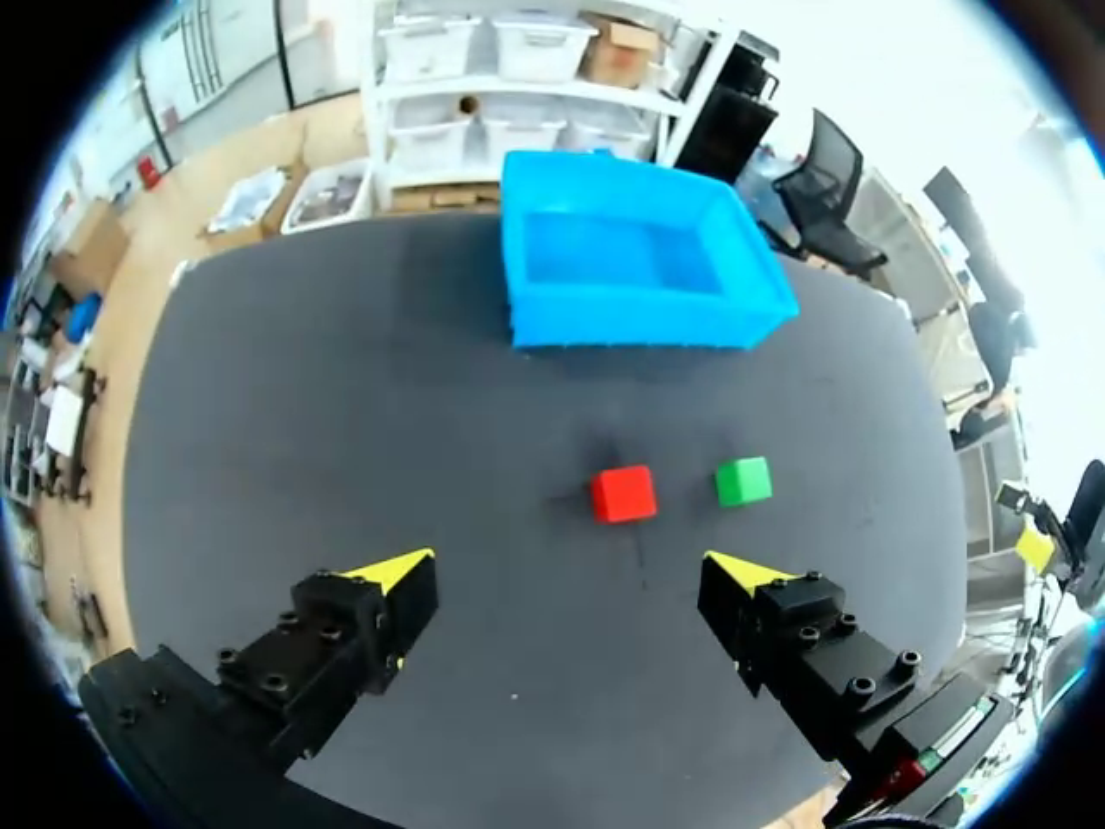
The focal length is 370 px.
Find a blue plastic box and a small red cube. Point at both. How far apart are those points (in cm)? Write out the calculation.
Blue plastic box: pixel (624, 251), depth ≈ 31.4 cm
Small red cube: pixel (624, 496), depth ≈ 21.2 cm
Gap in the image plane ≈ 20.6 cm
Depth gap = 31.4 − 21.2 = 10.2 cm
Distance = √(gap in the image plane² + depth gap²) = √(20.6² + 10.2²) = 23.0 cm
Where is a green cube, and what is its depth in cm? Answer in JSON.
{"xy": [743, 479], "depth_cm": 23.3}
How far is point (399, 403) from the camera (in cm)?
23.1
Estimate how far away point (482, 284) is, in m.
0.28
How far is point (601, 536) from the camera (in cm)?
23.1
